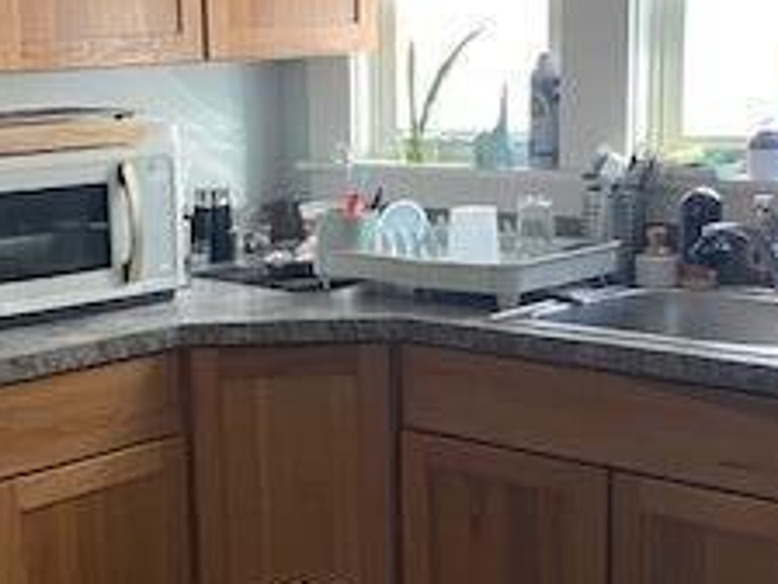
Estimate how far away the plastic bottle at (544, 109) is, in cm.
331.6
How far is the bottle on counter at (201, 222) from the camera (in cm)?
359.0
